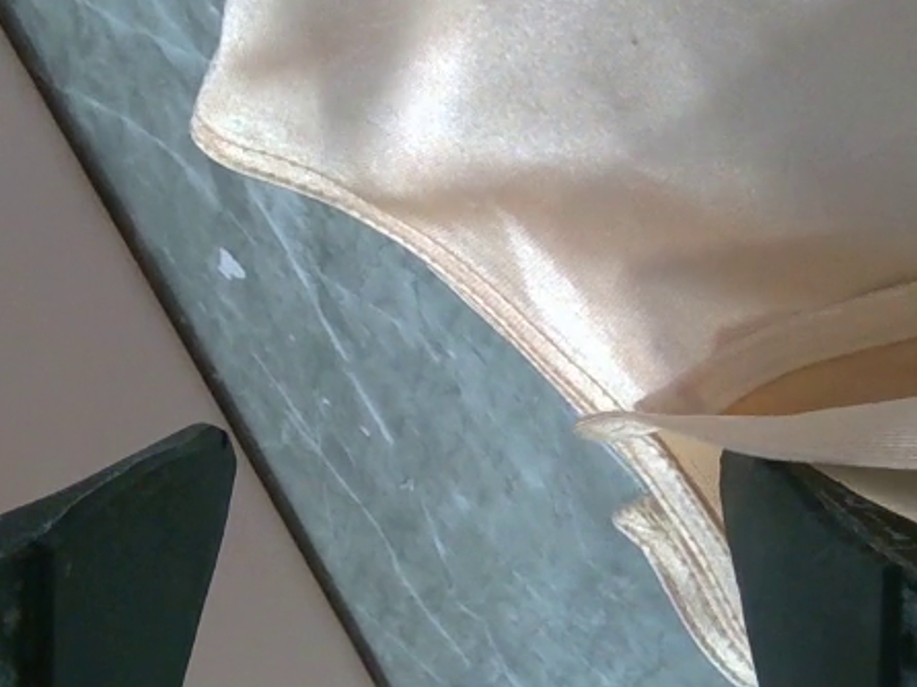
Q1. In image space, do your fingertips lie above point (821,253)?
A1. No.

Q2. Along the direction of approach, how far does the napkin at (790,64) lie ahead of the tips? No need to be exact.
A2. 0.02 m.

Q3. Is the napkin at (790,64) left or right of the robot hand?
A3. Right.

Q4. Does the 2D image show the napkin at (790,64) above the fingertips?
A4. Yes.

